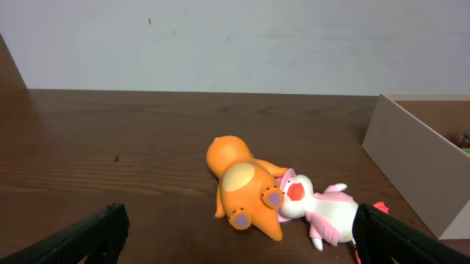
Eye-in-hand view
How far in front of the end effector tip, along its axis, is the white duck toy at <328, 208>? about 0.124 meters
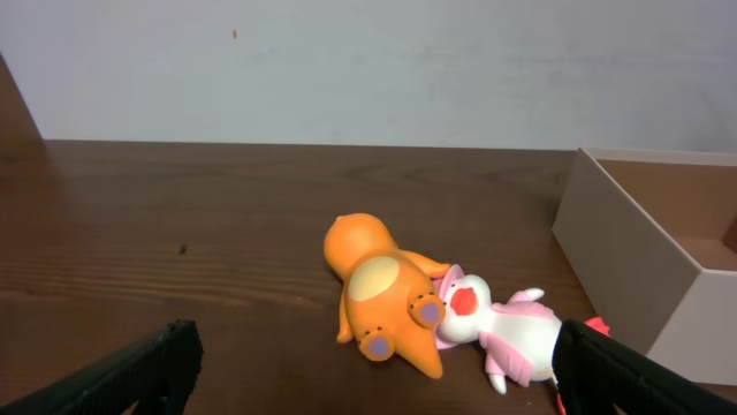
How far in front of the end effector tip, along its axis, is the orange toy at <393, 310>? about 0.119 meters
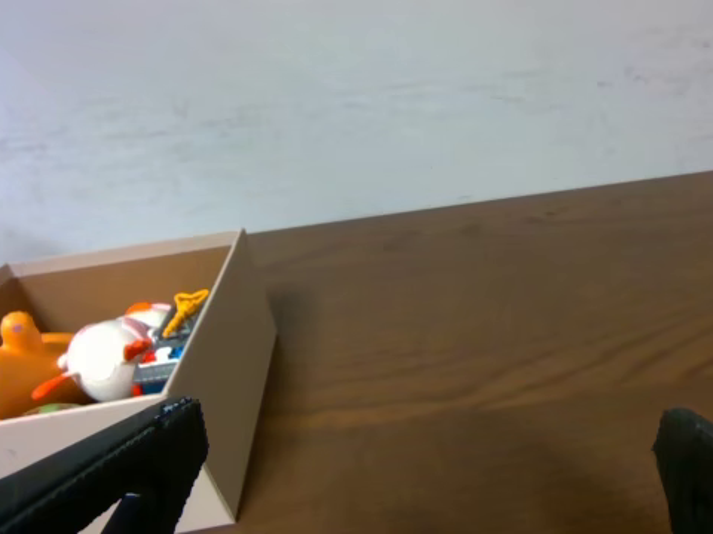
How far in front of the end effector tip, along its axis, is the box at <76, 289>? about 0.259 meters
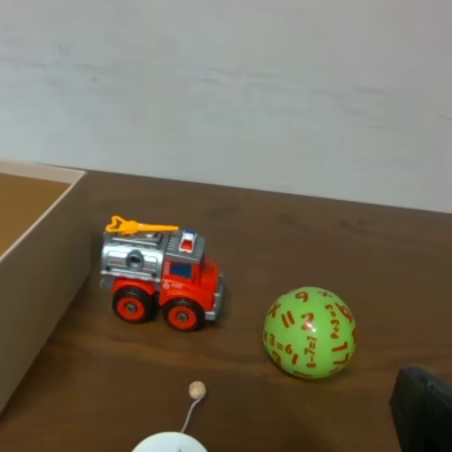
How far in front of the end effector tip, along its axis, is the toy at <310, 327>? about 0.169 meters
